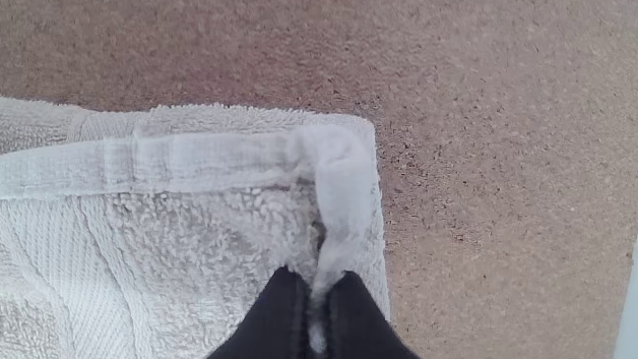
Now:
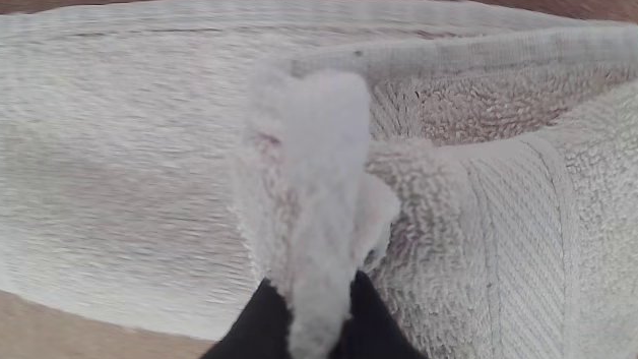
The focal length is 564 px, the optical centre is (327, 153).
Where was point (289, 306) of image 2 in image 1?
on the gripper
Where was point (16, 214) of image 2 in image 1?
out of view
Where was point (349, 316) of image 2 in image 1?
on the gripper
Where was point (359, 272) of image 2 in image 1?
on the gripper
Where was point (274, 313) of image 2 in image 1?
on the gripper
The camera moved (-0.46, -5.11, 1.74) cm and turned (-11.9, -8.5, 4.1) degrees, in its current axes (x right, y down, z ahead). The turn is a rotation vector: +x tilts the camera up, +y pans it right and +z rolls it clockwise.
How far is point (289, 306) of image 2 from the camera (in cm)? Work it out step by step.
Match in image 1: it moves with the camera, so can't triangulate
Depth by eye ≈ 7.7 cm
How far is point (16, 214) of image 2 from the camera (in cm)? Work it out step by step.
Match in image 1: out of view, so can't triangulate
Depth by eye ≈ 16.8 cm
